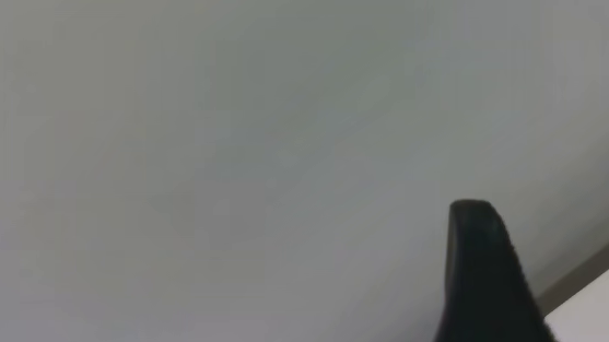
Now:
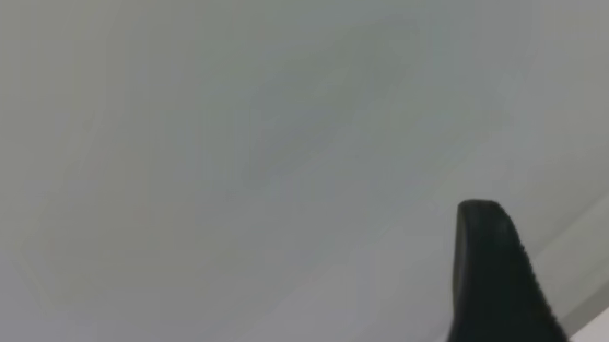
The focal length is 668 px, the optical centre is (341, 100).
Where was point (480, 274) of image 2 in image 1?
on the gripper
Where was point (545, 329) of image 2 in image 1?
on the gripper
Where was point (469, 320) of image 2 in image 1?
on the gripper
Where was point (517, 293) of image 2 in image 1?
on the gripper
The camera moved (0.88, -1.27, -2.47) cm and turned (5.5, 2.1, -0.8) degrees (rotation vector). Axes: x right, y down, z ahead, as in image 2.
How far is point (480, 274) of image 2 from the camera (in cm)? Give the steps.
Same point in image 1: it moves with the camera, so can't triangulate
Depth ≈ 9.8 cm
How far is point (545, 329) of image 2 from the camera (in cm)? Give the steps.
Same point in image 1: it moves with the camera, so can't triangulate
Depth ≈ 8.5 cm
